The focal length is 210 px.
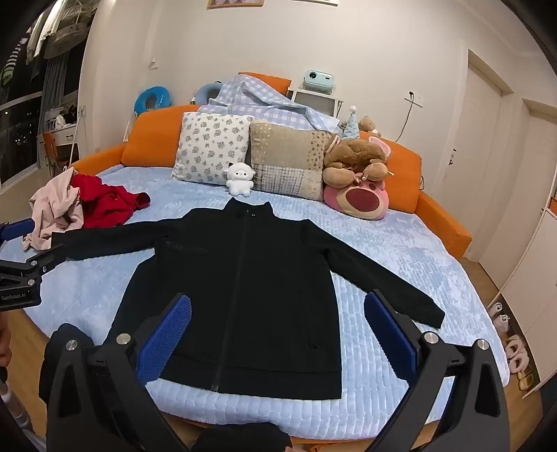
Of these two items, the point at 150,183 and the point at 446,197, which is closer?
the point at 150,183

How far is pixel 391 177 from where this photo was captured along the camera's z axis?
1.094 m

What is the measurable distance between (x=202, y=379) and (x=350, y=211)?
93.9cm

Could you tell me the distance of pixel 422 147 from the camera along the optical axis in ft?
4.265

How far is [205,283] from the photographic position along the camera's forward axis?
49.2 cm

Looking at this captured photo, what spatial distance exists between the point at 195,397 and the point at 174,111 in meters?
1.450

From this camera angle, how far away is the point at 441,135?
122.6 centimetres

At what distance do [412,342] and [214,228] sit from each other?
68.6 centimetres

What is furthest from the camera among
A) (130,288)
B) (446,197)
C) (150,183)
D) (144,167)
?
(446,197)

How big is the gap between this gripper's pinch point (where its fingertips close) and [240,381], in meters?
0.300

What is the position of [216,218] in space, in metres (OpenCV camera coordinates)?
(-0.226, -0.046, 0.750)

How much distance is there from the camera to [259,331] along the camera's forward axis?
0.409m

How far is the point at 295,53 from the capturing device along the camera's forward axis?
1.082m

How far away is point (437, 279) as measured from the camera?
2.015 ft

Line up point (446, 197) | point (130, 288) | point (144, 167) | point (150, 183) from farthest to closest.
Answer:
point (446, 197)
point (144, 167)
point (150, 183)
point (130, 288)

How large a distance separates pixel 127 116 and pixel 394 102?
80.81 inches

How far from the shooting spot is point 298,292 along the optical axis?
519 millimetres

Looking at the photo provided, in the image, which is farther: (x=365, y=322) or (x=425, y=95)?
(x=425, y=95)

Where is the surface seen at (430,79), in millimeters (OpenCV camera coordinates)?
(1162, -1166, 1013)

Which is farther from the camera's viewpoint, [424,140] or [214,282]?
[424,140]

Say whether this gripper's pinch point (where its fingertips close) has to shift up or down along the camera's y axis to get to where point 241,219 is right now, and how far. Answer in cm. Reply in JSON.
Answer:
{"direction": "up", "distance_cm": 8.0}

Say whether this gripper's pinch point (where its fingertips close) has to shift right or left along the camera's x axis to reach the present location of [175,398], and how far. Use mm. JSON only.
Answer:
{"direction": "left", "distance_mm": 180}

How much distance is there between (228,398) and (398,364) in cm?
33.9

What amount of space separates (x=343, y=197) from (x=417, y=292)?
1.966 feet

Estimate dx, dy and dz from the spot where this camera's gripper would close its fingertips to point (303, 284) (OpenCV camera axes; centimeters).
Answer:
(6.2, 10.3, 41.3)

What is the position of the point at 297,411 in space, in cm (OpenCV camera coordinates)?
(3.3, 31.1, 27.0)

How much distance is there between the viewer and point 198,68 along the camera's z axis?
3.814 feet
